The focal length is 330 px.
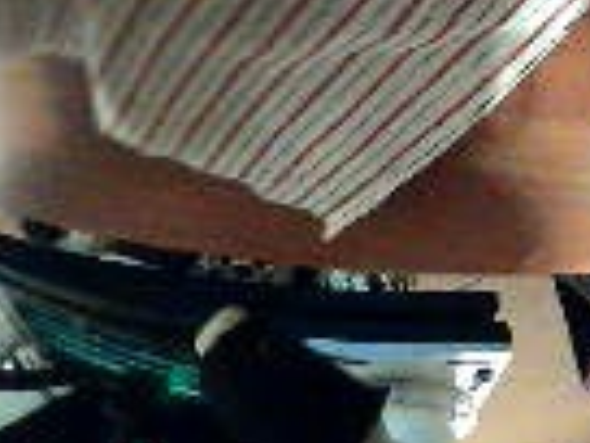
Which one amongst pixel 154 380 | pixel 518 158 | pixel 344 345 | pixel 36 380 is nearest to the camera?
pixel 518 158

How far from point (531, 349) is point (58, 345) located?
67.32 inches

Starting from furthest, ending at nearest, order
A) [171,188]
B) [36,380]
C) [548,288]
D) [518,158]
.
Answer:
[548,288] > [36,380] > [171,188] > [518,158]

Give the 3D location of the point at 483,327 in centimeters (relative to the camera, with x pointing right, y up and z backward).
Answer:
(11.7, -7.1, -18.9)

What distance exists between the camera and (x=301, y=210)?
7.8 cm

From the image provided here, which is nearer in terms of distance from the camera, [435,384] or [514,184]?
[514,184]

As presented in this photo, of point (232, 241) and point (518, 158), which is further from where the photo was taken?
point (232, 241)

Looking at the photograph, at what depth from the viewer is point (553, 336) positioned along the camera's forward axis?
3.982 feet

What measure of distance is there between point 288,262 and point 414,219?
1.38 inches

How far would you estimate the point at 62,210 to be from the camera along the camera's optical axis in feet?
0.327

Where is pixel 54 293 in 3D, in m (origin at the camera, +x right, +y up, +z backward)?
(-0.211, -0.073, -0.253)

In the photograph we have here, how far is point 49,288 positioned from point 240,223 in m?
0.271

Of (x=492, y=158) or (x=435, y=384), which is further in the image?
(x=435, y=384)

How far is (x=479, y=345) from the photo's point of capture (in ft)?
0.588

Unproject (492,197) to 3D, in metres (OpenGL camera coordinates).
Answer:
(0.044, 0.004, -0.067)

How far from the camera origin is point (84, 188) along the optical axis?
9.1 cm

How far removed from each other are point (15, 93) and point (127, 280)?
7.98 inches

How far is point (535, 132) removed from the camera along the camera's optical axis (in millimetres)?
56

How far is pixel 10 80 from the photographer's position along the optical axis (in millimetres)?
73

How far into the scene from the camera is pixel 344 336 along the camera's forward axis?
19.9cm

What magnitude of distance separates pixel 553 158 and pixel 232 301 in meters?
0.210

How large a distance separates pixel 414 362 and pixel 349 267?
0.141 metres

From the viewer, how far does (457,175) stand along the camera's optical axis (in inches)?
2.57
